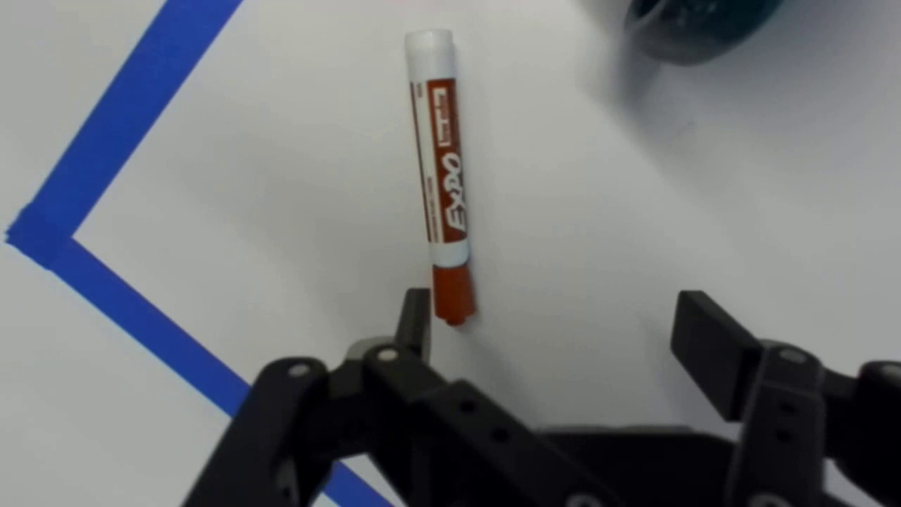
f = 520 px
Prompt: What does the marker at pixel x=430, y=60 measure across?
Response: 17 millimetres

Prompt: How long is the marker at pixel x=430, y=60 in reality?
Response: 120 millimetres

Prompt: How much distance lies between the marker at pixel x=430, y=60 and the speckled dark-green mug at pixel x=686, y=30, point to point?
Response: 92 millimetres

